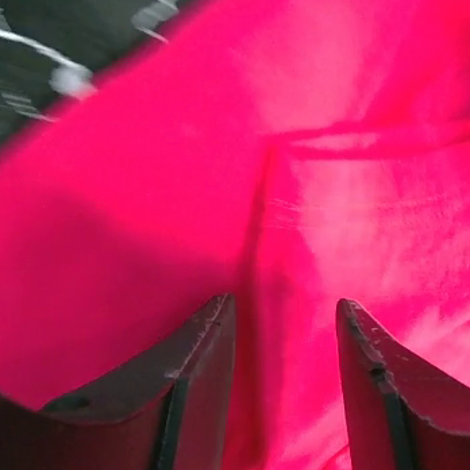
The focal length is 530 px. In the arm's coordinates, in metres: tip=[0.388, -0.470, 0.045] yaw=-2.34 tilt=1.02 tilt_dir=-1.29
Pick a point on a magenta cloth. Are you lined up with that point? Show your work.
Magenta cloth: pixel (342, 130)
Spot straight below the gripper: (274, 312)
Error right in the image ≈ 0.026 m
Error up in the image ≈ 0.055 m
Image right, in the arm's axes = (cos(yaw), sin(yaw)) = (cos(-2.34), sin(-2.34)) = (-0.696, -0.718)
Image up, in the arm's axes = (-sin(yaw), cos(yaw)) = (0.718, -0.696)
Move = error right × image right + error up × image up = 0.026 × (-0.696, -0.718) + 0.055 × (0.718, -0.696) = (0.021, -0.057) m
Target = tip + move = (0.388, -0.470) + (0.021, -0.057) = (0.409, -0.527) m
Length of the move = √(0.021² + (-0.057)²) = 0.061 m
Lined up (within 0.02 m)? 0.061 ≥ 0.02, so no
